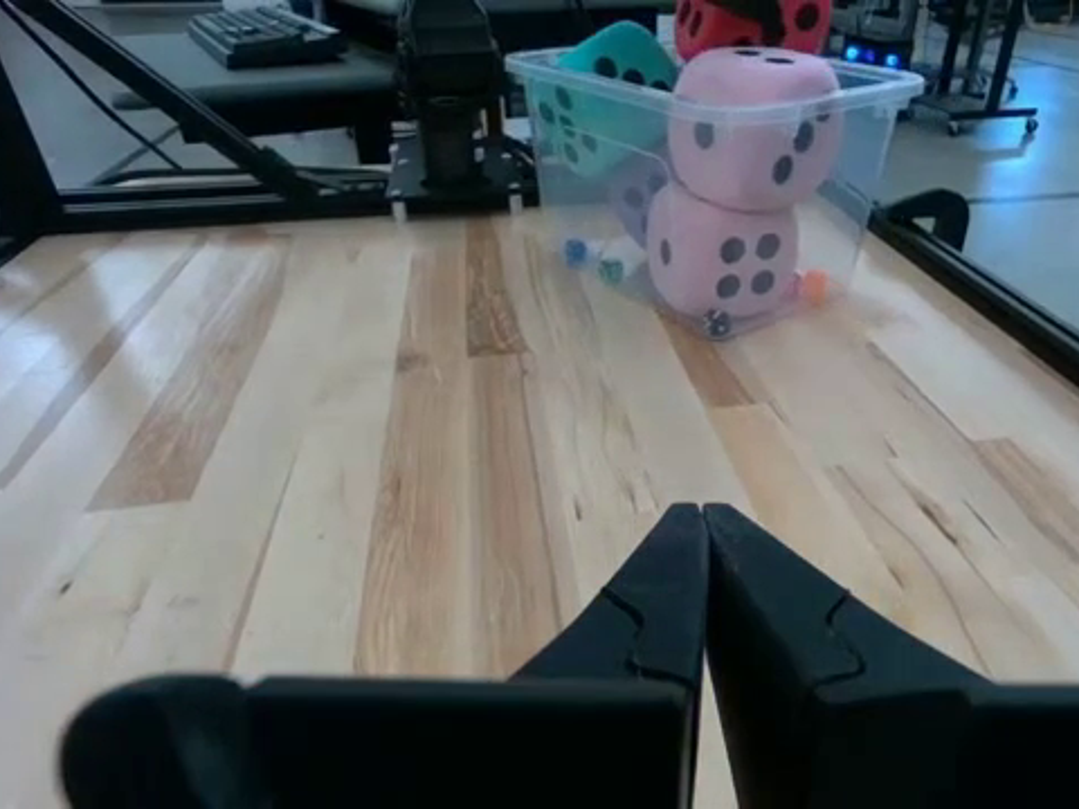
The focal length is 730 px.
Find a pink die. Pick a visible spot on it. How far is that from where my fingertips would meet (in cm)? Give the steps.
Where the fingertips would meet: at (702, 531), depth ≈ 10.9 cm
Pink die: at (754, 167), depth ≈ 41.5 cm
Ahead = object depth - fingertip depth = 41.5 - 10.9 = 30.6 cm
Right of the fingertips ≈ 5.9 cm
Down from the fingertips ≈ -15.5 cm
Total distance = sqrt(ahead^2 + right^2 + down^2) = sqrt(30.6^2 + 5.9^2 + (-15.5)^2) = 34.8 cm
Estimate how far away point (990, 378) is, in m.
0.444
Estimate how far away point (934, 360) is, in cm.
46.3
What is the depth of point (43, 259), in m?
0.590
